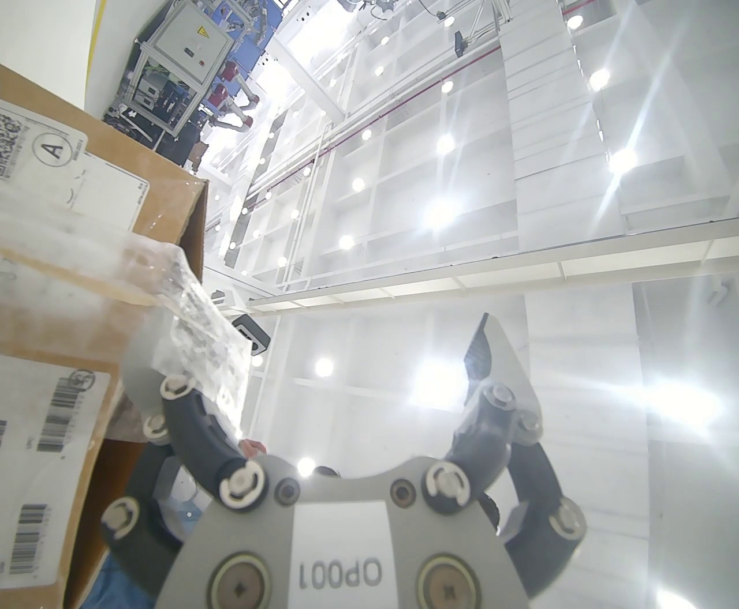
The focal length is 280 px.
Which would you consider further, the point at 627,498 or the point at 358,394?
the point at 358,394

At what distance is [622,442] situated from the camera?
3953 mm

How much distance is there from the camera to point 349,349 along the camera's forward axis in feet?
23.690

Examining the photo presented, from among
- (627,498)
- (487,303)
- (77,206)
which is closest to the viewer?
(77,206)

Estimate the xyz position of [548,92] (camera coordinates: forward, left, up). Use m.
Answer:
(4.599, -3.505, 3.680)

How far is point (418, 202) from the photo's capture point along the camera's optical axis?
22.834 ft

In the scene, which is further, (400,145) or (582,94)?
(400,145)

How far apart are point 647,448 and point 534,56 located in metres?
6.881

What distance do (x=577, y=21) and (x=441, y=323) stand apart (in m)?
6.396

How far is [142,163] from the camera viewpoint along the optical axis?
13.8cm

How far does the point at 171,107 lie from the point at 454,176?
18.748ft

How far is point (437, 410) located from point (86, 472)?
21.539 feet

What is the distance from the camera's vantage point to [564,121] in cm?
443.7

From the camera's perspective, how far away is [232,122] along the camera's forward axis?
472.3 centimetres

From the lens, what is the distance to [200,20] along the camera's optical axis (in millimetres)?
3404

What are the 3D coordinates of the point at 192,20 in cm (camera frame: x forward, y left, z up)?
(333.3, 211.3, 371.7)

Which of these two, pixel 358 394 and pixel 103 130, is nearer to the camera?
pixel 103 130

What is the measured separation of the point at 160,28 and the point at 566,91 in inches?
244.90

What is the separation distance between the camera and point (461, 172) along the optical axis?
640.4cm

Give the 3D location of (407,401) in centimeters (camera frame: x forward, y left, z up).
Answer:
(623.3, -128.5, -231.6)

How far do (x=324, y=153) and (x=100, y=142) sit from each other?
32.146 feet

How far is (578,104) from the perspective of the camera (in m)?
4.293

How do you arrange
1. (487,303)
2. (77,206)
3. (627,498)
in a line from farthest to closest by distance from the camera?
1. (487,303)
2. (627,498)
3. (77,206)
